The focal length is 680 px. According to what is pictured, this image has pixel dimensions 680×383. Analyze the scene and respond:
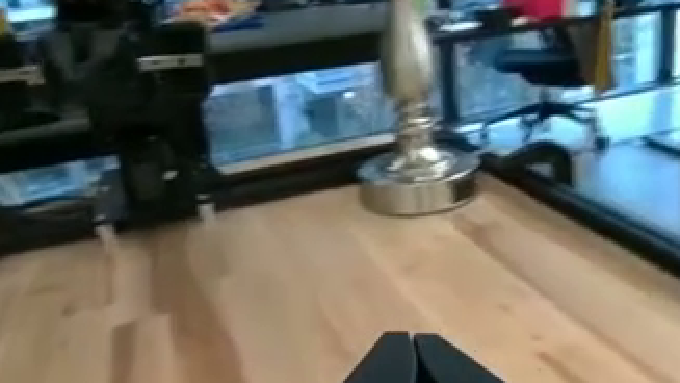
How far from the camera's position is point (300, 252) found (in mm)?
622

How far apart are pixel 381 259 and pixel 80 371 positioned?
260 mm

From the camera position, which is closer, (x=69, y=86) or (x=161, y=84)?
(x=69, y=86)

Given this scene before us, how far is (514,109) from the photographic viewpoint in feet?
12.212

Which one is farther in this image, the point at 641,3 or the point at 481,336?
the point at 641,3

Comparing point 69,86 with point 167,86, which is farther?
point 167,86

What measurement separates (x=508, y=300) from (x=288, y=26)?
819 mm

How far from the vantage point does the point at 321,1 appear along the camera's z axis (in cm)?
157.9

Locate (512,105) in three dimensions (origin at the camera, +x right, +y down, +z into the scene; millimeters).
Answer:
(940, -465, 3724)

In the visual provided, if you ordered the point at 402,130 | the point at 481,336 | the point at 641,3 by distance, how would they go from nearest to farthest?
the point at 481,336 < the point at 402,130 < the point at 641,3

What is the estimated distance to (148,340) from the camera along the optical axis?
50.1 cm

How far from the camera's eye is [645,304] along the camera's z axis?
46.5 centimetres

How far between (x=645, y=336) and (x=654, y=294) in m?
0.059

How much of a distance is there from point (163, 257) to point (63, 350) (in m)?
0.164

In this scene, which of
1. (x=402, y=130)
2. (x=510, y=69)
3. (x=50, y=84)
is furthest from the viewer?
(x=510, y=69)

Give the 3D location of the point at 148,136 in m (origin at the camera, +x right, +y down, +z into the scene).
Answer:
(-0.201, -0.057, 0.724)

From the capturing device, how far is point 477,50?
11.762 ft

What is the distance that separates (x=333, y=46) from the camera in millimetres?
1094

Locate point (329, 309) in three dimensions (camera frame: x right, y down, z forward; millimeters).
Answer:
(-8, 90, 515)

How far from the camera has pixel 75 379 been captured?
459 mm

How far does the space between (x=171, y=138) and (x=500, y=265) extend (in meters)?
0.383

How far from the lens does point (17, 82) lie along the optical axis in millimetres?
545

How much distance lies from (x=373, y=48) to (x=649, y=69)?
12.343 ft
